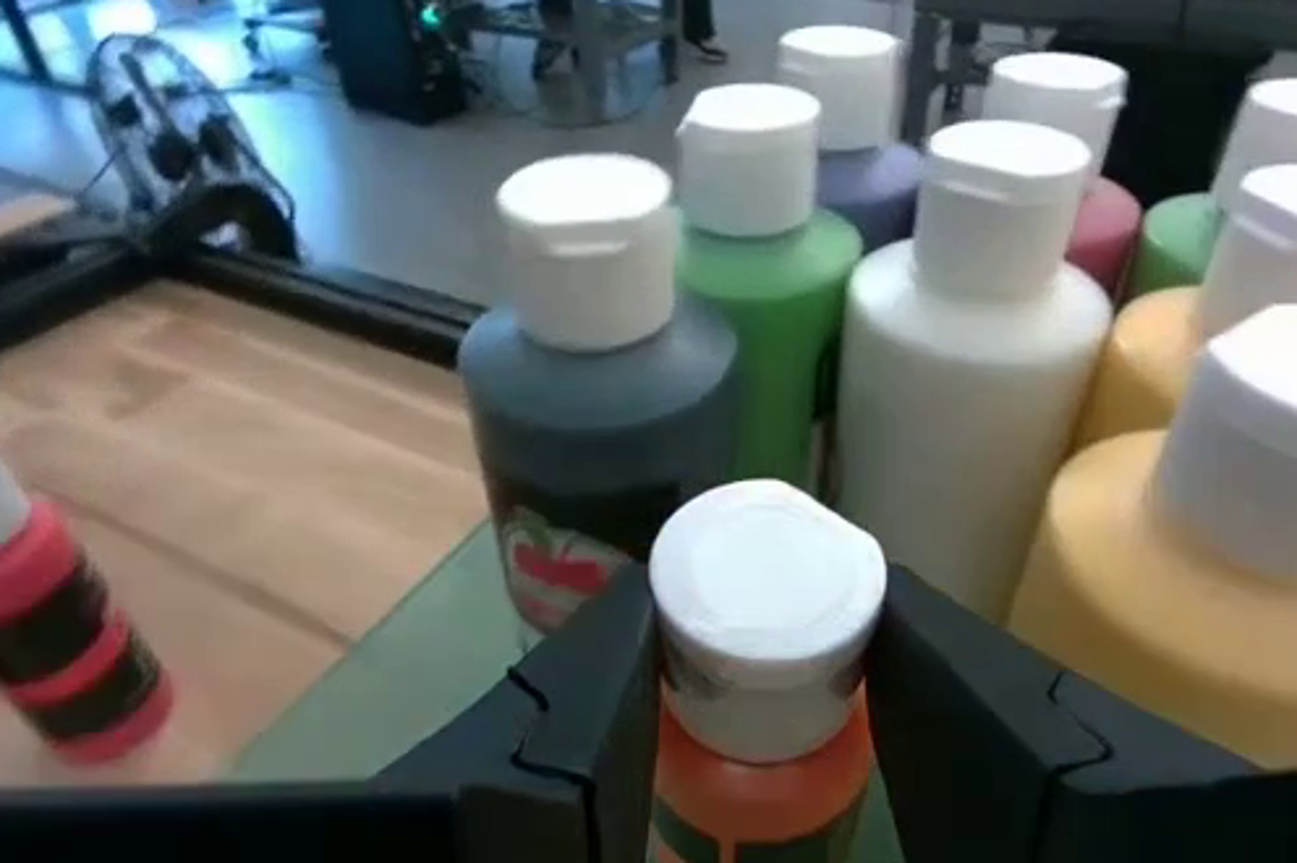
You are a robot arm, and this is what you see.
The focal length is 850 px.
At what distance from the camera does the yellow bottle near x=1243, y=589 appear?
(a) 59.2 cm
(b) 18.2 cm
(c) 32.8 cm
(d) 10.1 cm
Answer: (d)
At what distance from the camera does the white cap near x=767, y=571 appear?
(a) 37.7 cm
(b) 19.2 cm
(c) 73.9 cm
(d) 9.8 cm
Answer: (d)
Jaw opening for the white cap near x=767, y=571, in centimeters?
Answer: 2.4 cm
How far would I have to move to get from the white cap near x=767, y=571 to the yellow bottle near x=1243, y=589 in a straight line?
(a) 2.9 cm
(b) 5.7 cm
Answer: (b)
